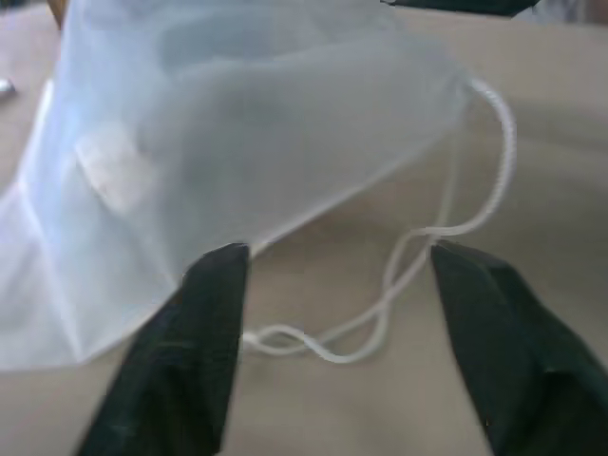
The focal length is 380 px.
The camera sees the spot at 368,422 at a depth of 0.11 metres.
In camera coordinates, the spot at 537,438 has a depth of 0.06 metres.
Along the camera's viewing axis, the spot at 503,313 is 0.07 metres out.
Of the spot at 487,322 and the spot at 333,361, the more remote from the camera is the spot at 333,361.
The range from the camera to the spot at 533,411 is 0.06 metres.
From the lens, the spot at 487,268 is about 0.08 metres away.
The real-world distance between the spot at 537,438 and the spot at 333,361 is approximately 0.07 metres.
